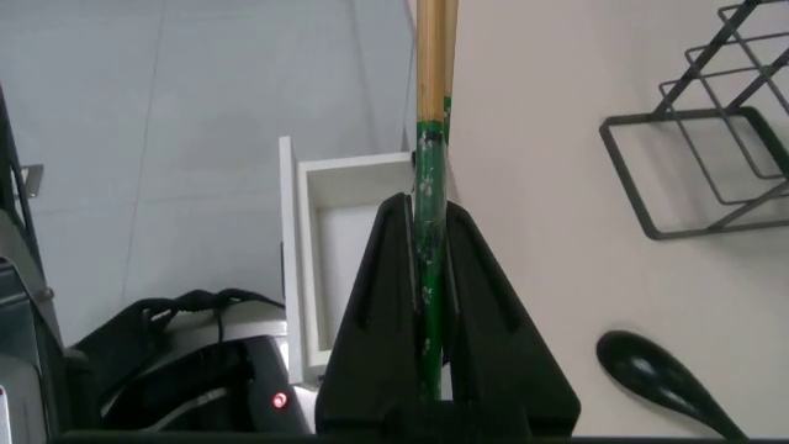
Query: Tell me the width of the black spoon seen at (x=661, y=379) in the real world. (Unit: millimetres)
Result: 31
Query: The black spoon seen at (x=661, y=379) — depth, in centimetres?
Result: 27.0
